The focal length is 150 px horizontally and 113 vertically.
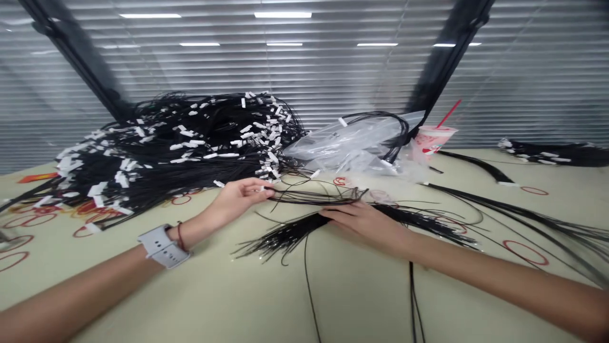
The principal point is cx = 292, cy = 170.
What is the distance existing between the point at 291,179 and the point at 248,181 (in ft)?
0.56

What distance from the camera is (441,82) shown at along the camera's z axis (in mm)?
449

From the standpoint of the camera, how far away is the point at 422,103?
0.50 m

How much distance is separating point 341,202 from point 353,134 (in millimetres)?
246

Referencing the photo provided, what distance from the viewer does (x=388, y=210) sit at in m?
0.28

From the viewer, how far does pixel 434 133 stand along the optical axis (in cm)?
42.6

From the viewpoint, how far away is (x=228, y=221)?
201mm

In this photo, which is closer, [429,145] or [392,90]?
[429,145]

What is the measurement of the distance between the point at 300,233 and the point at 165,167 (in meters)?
0.34

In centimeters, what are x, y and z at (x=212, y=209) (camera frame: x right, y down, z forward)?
(-10.8, 7.0, 20.2)

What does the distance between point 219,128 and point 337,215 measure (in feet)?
1.24

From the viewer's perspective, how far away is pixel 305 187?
0.36 meters

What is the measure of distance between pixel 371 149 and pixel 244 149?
320mm

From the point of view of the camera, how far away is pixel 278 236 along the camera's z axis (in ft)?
0.78

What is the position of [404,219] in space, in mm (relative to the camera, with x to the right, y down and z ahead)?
(197, 116, 265)

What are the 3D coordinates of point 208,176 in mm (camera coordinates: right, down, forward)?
(-195, 19, 345)

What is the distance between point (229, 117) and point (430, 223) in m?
0.53

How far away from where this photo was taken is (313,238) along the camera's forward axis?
0.765ft

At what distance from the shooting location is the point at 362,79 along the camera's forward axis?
0.64 m
